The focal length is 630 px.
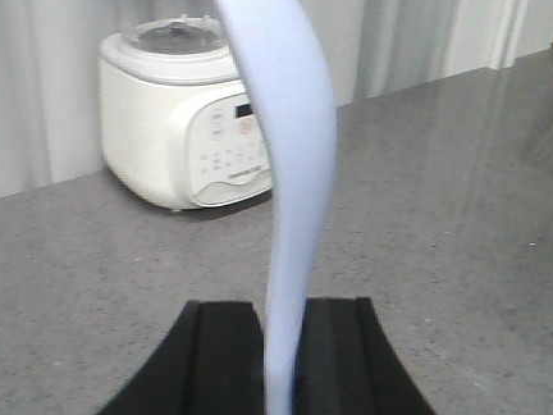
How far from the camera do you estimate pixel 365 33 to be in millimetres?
1026

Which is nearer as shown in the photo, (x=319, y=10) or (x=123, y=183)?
(x=123, y=183)

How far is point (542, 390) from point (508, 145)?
0.49 m

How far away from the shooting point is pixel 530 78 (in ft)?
3.92

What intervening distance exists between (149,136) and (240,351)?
0.59 m

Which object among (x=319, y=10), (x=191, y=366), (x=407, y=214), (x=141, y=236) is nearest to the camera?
(x=191, y=366)

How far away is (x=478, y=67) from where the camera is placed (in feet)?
4.04

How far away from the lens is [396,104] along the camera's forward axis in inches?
41.79

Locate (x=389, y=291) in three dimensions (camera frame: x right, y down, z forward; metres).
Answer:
(0.113, 0.083, 0.634)

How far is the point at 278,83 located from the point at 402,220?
2.203 feet

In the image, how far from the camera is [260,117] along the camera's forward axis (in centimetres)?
9.5

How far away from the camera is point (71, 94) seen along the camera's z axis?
747mm

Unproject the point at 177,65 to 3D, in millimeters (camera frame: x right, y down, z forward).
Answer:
(-103, -147, 655)

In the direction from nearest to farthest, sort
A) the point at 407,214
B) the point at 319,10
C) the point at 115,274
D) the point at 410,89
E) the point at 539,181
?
1. the point at 115,274
2. the point at 407,214
3. the point at 539,181
4. the point at 319,10
5. the point at 410,89

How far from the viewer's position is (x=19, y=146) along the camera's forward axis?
0.75 m

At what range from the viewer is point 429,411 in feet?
0.28

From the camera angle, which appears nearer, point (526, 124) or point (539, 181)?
point (539, 181)

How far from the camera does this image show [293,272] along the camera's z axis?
0.10 metres

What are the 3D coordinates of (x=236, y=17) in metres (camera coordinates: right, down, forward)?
(-0.006, -0.028, 0.092)

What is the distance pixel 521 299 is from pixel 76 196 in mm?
509

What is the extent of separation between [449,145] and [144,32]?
18.75 inches

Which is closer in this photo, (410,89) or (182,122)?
(182,122)

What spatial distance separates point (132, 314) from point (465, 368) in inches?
11.82
